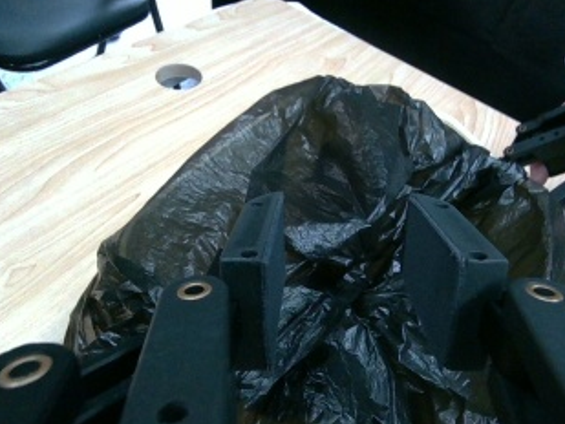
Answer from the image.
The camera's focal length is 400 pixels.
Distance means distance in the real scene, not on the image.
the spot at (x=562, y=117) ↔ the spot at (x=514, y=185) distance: 15 cm
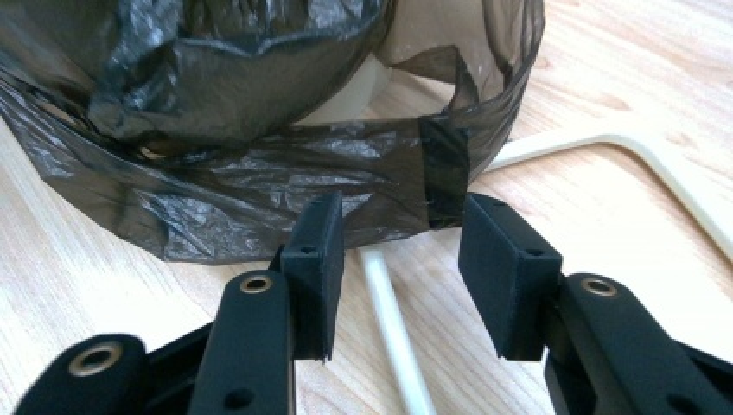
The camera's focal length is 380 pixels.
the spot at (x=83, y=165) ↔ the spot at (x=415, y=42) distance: 15 cm
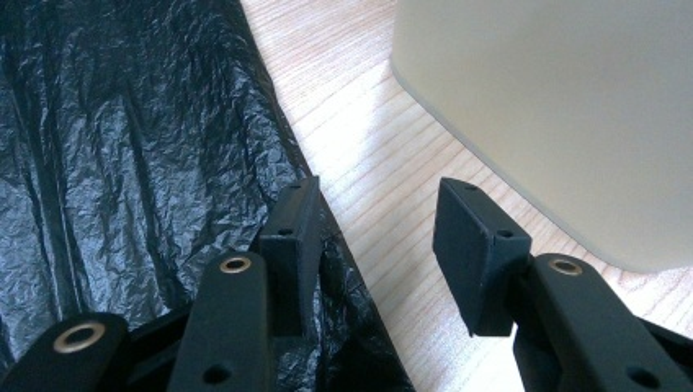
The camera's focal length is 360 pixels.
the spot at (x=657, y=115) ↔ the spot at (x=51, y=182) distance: 18 cm
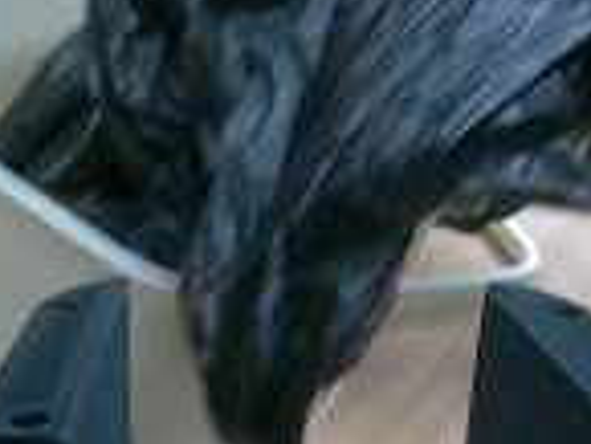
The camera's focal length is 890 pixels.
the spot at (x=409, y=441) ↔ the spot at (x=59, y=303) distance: 27 cm
